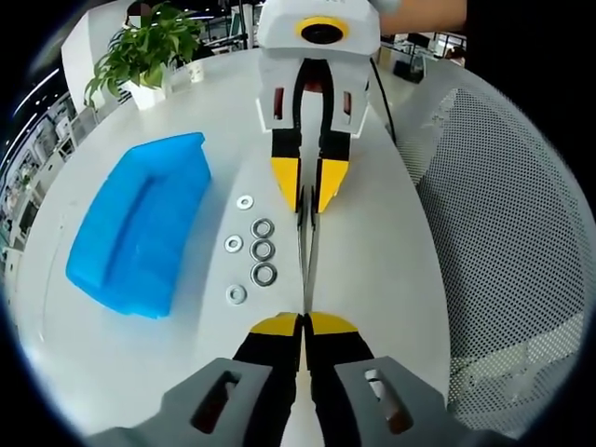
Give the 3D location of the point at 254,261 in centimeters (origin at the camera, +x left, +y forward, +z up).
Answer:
(3.6, 14.5, -2.8)

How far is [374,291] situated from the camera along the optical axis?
5.22 inches

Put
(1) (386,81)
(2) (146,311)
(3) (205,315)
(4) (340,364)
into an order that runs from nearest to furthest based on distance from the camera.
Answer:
(4) (340,364), (2) (146,311), (3) (205,315), (1) (386,81)

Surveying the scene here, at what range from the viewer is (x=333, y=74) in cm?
11.2

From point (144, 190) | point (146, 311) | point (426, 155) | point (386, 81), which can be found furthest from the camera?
point (386, 81)

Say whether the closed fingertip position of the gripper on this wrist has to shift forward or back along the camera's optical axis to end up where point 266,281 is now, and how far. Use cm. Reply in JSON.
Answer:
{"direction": "forward", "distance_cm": 2.0}

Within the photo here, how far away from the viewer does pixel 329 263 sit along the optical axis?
145mm

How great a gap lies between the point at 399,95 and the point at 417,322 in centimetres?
359.3

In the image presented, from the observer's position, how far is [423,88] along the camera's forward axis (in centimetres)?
19.7

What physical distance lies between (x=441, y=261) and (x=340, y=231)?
0.12m

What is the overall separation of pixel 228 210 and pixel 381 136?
8.95 inches

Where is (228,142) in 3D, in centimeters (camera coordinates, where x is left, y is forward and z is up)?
(9.7, 23.3, 11.0)

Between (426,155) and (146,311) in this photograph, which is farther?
(426,155)

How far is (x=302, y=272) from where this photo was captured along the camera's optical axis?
0.14 metres

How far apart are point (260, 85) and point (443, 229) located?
1.532 feet

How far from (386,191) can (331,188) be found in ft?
0.25

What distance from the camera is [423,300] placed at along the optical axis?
0.13 metres

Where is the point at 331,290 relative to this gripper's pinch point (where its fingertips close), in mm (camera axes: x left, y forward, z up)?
(-17, 18, 12)

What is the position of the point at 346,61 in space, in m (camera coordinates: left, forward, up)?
(-0.033, 0.105, 0.119)

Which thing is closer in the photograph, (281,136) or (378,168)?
(281,136)

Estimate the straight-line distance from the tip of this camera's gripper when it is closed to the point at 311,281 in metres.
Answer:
0.03

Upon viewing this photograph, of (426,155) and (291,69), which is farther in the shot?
(426,155)

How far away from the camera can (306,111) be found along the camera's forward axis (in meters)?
0.28

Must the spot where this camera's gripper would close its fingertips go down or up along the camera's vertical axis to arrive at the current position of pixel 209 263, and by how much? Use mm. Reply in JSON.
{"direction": "up", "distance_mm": 28}

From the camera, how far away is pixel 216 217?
0.17 m

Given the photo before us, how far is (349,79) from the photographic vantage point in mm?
113

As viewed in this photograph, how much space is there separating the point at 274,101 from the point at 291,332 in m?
0.15
